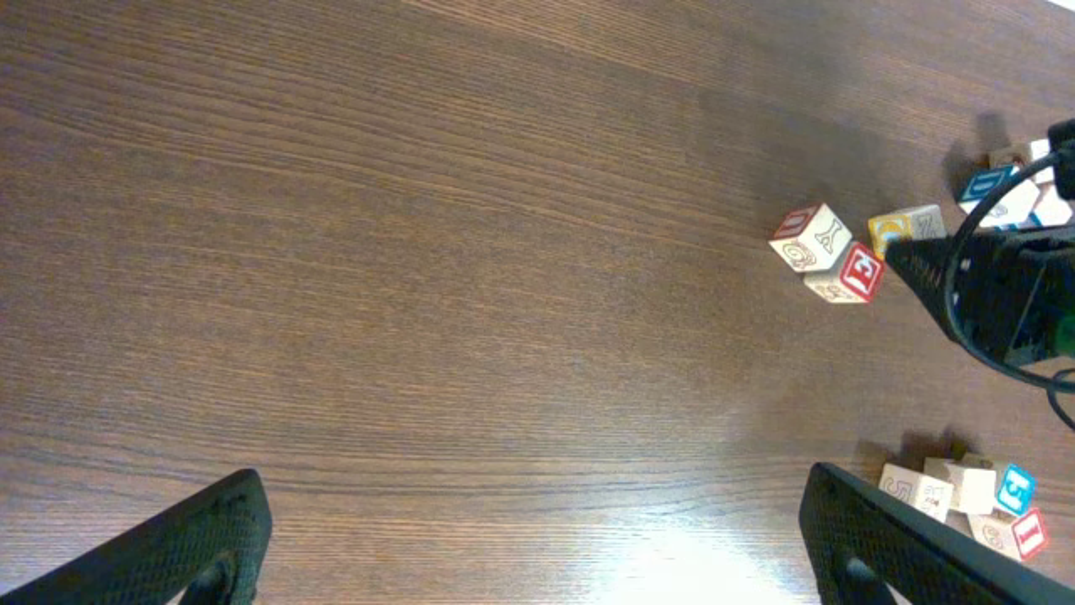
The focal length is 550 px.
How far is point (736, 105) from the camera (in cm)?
35.7
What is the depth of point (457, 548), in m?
0.30
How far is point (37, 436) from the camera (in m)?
0.25
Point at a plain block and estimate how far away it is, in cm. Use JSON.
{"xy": [916, 484], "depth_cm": 36.3}
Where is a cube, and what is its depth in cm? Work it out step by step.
Pixel: (812, 237)
Endpoints: (788, 214), (834, 263)
Apparent size = √((834 - 788)² + (263 - 214)²) = 67 px
Actual size ≈ 4.3 cm
Distance = focal length · actual size / apparent size = 550 · 4.3 / 67 = 35.3 cm
